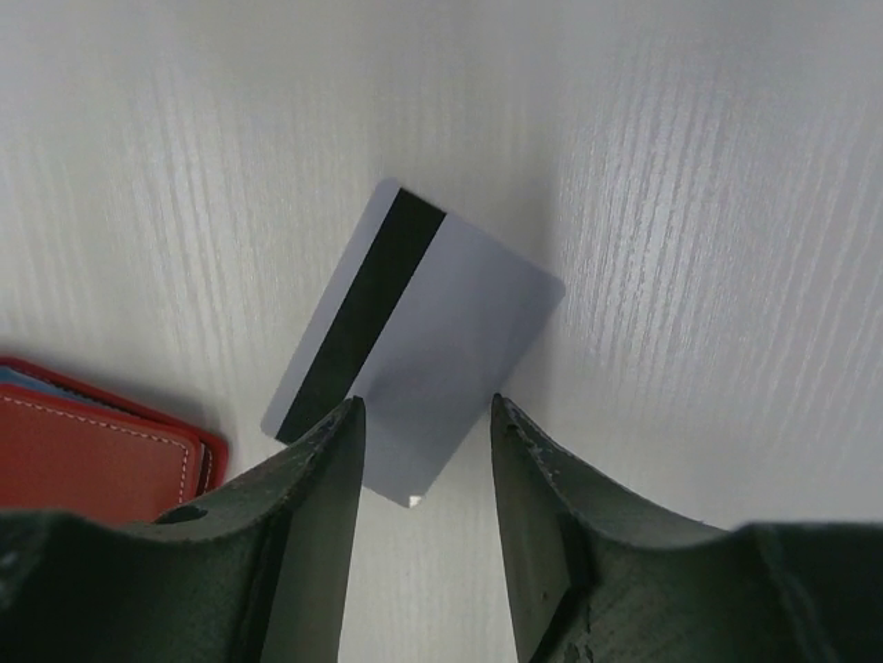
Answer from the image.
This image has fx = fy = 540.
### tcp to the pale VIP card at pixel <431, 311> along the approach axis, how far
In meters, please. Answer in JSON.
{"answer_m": 0.016}

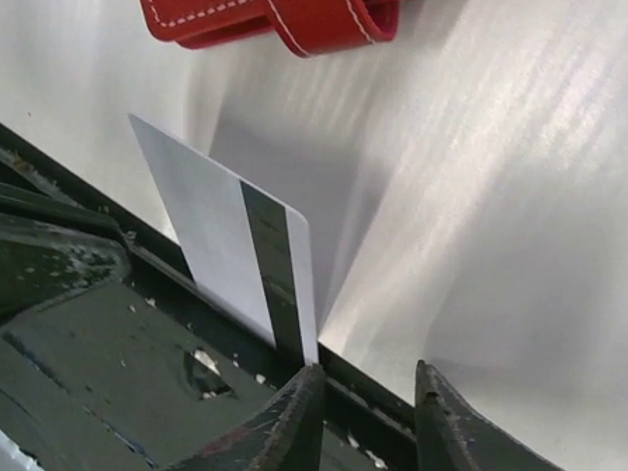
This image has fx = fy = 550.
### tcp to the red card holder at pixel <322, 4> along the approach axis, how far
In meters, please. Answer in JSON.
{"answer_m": 0.034}

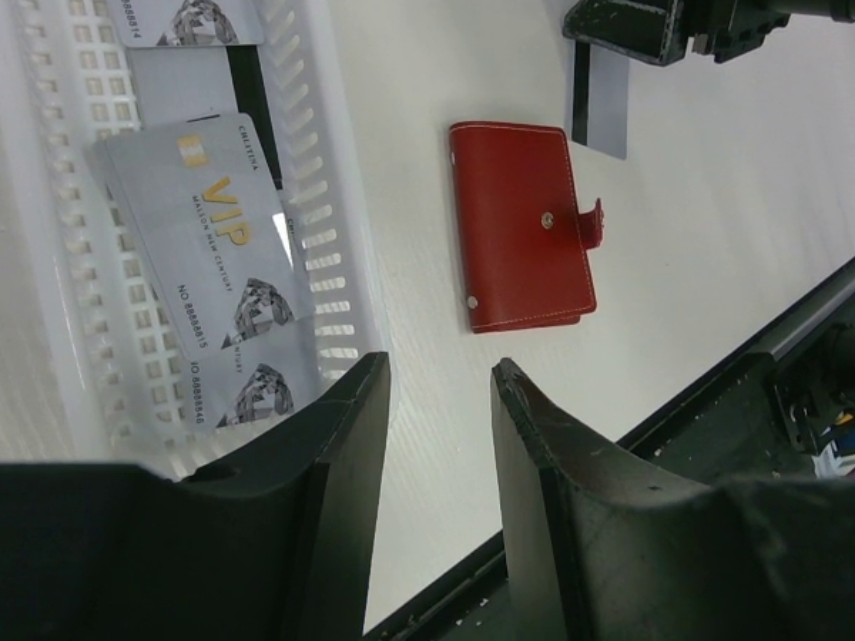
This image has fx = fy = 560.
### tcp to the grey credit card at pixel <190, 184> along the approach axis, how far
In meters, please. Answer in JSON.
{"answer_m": 0.085}

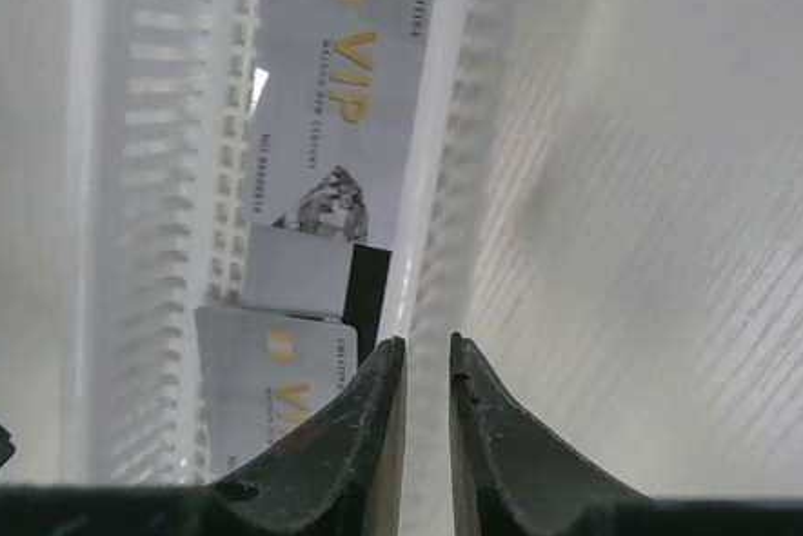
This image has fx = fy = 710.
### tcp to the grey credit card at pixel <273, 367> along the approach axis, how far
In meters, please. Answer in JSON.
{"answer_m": 0.045}

